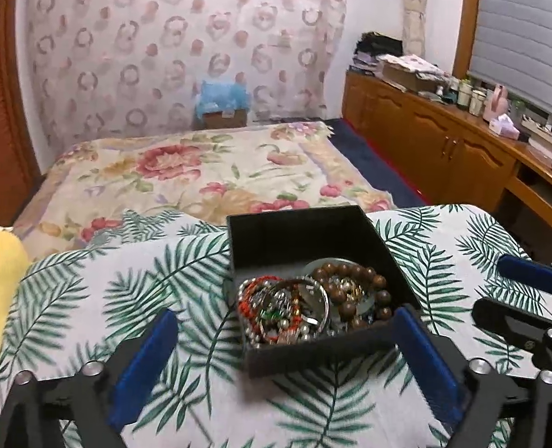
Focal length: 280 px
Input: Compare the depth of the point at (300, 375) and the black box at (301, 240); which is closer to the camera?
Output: The point at (300, 375) is closer.
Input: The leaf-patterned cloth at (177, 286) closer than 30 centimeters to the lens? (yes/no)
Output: yes
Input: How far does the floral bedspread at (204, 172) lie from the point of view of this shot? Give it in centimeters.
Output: Roughly 98.7 centimeters.
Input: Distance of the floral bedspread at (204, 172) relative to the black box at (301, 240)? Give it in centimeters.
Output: Estimated: 79.8 centimeters.
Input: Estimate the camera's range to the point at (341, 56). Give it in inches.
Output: Its depth is about 74.7 inches.
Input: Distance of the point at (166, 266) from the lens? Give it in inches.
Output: It's 10.5 inches away.
